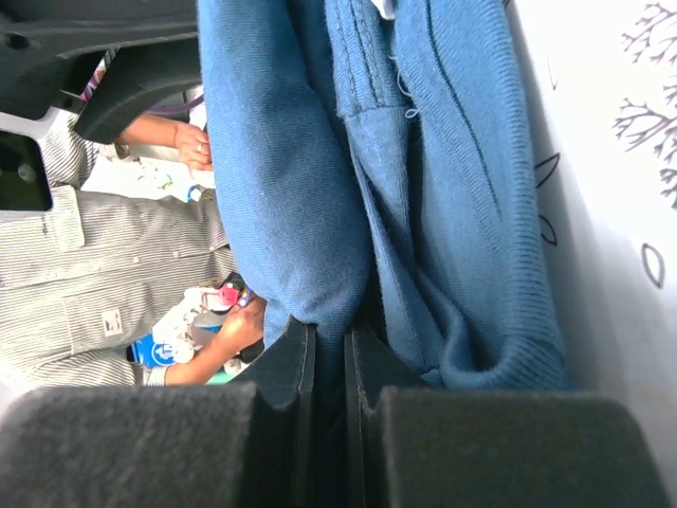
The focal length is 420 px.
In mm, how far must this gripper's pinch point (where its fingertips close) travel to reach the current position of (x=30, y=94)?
168

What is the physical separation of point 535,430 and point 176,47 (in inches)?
8.49

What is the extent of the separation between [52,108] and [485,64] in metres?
0.208

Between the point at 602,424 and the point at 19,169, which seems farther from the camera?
the point at 19,169

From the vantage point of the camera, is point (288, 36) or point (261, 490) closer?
point (261, 490)

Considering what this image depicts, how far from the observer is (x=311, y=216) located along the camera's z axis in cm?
11.2

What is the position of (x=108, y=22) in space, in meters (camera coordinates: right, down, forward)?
(-0.080, -0.081, 0.142)

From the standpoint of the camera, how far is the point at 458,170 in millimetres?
89

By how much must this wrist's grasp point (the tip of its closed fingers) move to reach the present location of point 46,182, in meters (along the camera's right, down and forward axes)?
(-0.158, -0.060, 0.074)

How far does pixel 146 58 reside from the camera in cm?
19.5

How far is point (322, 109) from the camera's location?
0.391 feet

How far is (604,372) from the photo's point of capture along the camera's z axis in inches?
2.55

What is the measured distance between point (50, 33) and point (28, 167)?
0.098 metres

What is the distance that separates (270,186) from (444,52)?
0.053 metres

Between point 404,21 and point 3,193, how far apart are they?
0.693ft

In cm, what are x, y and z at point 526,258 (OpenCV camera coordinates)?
(3.2, 0.0, 7.1)

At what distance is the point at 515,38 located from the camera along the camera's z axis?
7.0cm

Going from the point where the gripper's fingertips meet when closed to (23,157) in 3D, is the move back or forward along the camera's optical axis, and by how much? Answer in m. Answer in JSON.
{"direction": "forward", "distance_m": 0.062}

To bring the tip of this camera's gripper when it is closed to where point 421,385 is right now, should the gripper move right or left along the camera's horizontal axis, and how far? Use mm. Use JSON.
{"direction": "right", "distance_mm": 17}

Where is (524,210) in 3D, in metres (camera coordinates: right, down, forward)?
(0.032, -0.008, 0.070)

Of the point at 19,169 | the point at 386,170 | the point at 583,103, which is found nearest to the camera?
the point at 583,103

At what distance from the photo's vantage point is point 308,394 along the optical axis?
7.1cm

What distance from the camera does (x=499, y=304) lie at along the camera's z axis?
8.3 cm

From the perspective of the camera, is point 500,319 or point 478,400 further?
point 500,319

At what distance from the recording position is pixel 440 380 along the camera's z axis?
3.66 inches

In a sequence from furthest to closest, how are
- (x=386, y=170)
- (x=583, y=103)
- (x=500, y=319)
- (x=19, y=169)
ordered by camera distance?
(x=19, y=169) > (x=386, y=170) > (x=500, y=319) > (x=583, y=103)

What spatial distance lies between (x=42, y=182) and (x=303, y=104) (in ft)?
0.601
